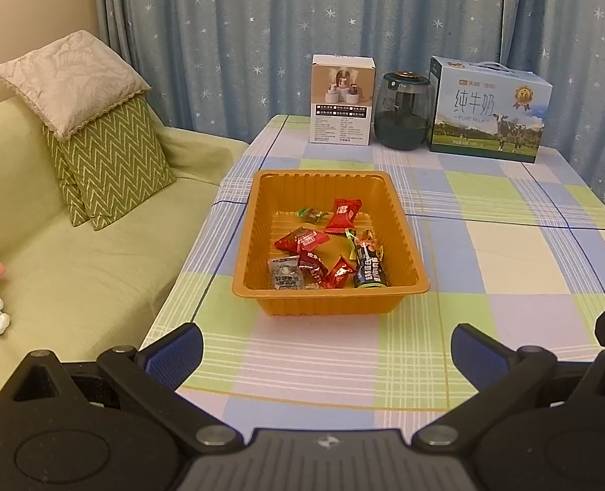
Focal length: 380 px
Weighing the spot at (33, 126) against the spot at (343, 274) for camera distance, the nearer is the spot at (343, 274).
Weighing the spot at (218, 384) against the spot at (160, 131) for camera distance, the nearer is the spot at (218, 384).
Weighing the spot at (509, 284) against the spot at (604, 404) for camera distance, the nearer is the spot at (604, 404).
